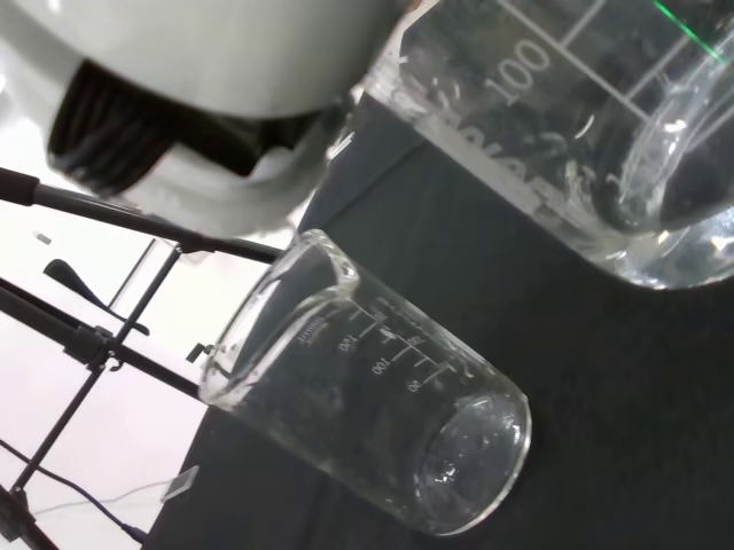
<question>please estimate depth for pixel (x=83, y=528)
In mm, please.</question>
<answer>Around 1925 mm.</answer>
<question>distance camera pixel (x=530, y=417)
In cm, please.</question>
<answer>Looks like 24.6 cm.</answer>
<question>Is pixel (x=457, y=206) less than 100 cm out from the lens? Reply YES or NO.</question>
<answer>YES</answer>
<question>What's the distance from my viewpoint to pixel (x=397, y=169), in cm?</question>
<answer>Roughly 55.6 cm.</answer>
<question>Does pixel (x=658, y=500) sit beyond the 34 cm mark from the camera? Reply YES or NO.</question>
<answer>NO</answer>
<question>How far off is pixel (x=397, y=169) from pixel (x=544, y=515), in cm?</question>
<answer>My estimate is 37.7 cm.</answer>
